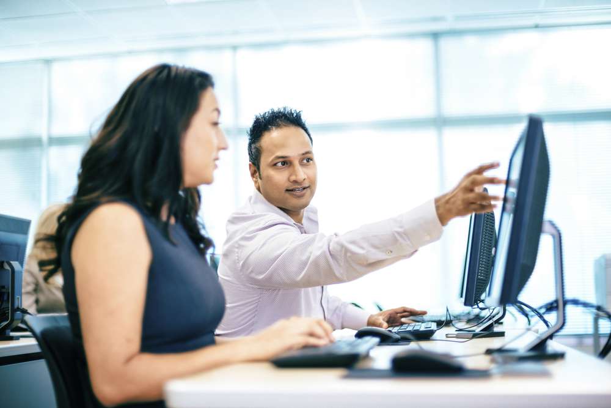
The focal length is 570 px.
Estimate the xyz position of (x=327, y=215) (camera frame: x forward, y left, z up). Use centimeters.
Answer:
(497, -19, -10)

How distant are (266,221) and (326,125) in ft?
10.9

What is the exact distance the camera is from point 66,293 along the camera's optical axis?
43.7 inches

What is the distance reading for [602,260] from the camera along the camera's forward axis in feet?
10.2

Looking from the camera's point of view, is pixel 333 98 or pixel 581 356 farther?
pixel 333 98

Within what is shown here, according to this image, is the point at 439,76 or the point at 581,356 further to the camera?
the point at 439,76

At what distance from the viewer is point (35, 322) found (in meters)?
1.15

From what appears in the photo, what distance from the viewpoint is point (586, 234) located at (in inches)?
182

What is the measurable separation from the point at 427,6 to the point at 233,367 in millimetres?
3984

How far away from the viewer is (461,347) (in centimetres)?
138

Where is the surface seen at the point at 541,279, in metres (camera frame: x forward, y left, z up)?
(4.59, -1.91, -0.61)

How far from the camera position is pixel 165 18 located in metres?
4.55

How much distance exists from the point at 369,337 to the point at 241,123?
4.08 meters

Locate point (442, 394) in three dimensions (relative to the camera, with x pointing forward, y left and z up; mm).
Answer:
(745, -179, -249)

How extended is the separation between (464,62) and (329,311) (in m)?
3.36

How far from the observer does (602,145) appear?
4.70m

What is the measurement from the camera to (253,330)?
196cm

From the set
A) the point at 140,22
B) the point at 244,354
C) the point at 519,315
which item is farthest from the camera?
the point at 140,22

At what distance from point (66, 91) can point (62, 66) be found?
249 mm

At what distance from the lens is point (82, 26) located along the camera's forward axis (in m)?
4.70

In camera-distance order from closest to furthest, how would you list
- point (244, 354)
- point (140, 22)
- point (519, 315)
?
point (244, 354) < point (519, 315) < point (140, 22)

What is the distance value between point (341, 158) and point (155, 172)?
13.0 ft

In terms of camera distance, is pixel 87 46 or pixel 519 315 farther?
pixel 87 46
